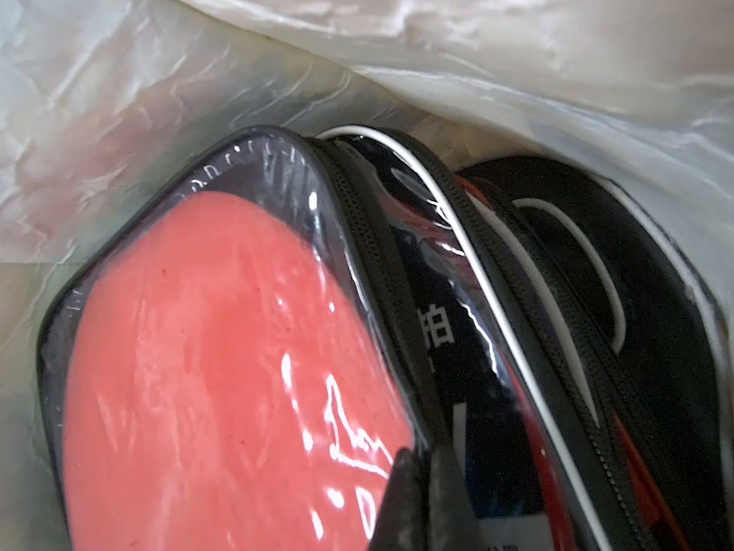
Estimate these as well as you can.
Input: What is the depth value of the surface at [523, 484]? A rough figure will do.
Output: Around 0.10 meters.
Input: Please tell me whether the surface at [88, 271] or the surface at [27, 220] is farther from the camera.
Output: The surface at [88, 271].
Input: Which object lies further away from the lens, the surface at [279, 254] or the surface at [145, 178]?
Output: The surface at [145, 178].
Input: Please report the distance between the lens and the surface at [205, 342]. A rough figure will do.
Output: Around 0.15 meters.
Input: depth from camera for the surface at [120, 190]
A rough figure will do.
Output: Around 0.17 meters.
